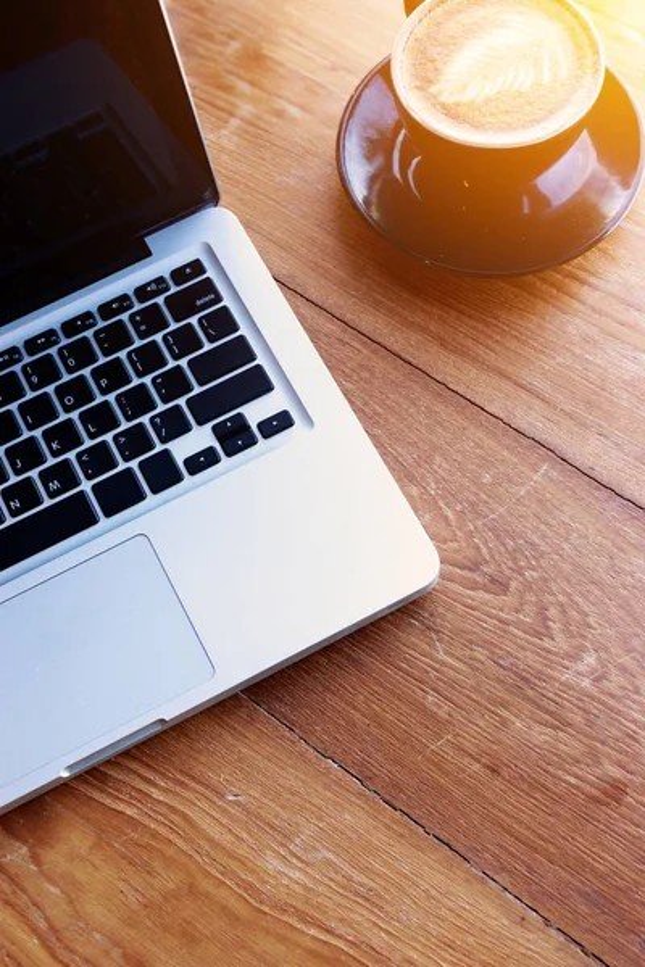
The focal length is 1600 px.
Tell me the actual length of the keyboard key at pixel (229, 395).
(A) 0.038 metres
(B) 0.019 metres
A
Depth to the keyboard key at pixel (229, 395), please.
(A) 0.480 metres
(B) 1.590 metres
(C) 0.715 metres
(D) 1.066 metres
C
